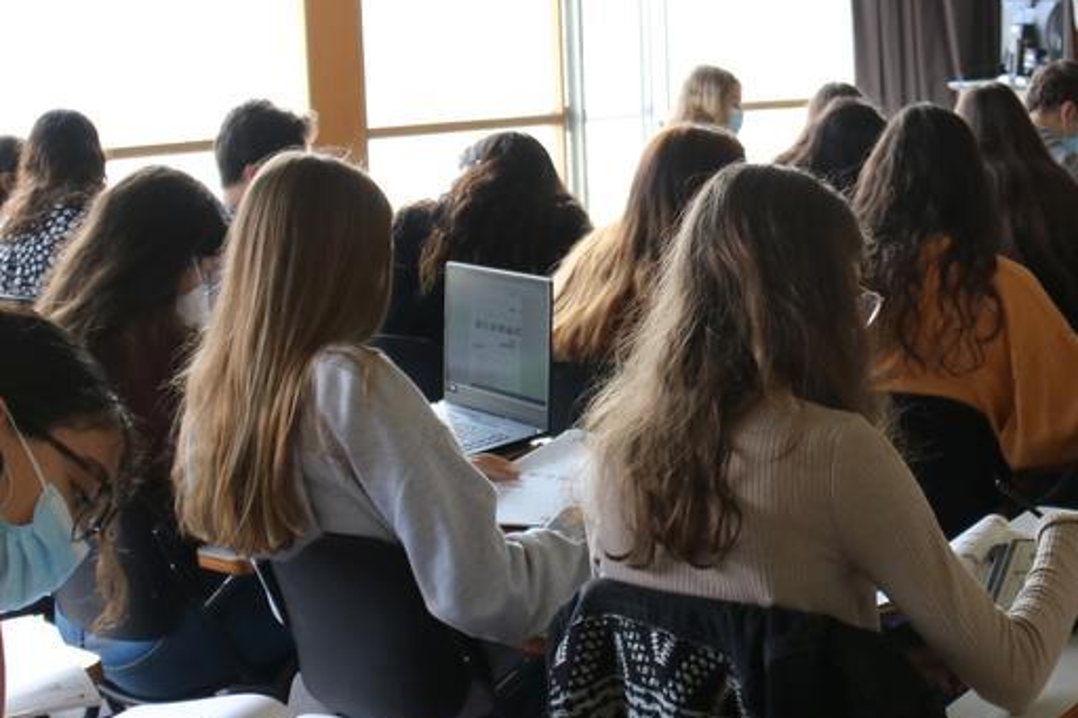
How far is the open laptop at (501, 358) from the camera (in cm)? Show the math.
Edge pixels: (489, 267), (486, 453)
Real span: about 34.1 cm
Span in pixels = sqrt((489 - 486)^2 + (453 - 267)^2) = 186 px
Focal length: about 1990 px
Distance = focal length * real span / span in pixels = 1990 * 34.1 / 186 = 364.8 cm
